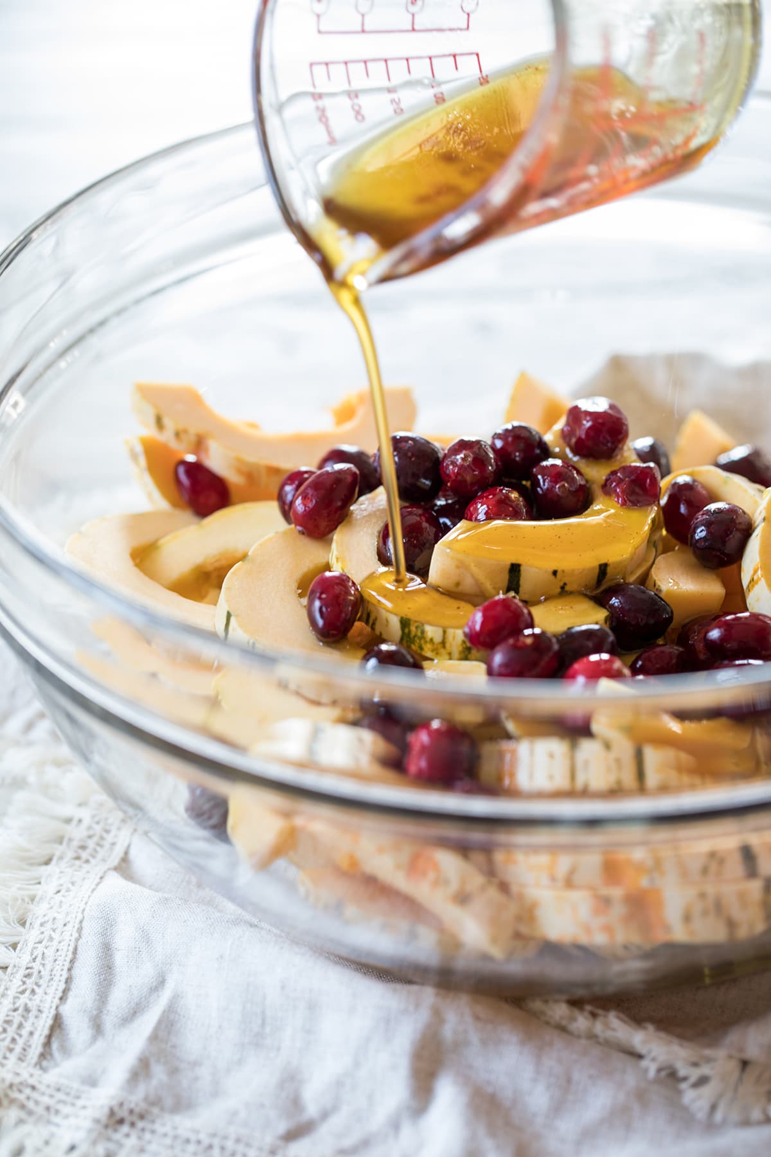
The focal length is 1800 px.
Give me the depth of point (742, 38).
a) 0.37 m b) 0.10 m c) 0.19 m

a

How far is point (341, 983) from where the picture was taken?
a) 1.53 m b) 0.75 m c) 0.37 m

c

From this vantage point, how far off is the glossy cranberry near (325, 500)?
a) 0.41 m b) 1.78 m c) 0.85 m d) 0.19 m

a

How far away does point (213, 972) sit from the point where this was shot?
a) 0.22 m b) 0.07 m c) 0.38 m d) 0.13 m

c

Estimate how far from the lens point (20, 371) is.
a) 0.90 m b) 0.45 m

b

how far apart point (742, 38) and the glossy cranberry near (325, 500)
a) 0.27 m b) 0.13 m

b

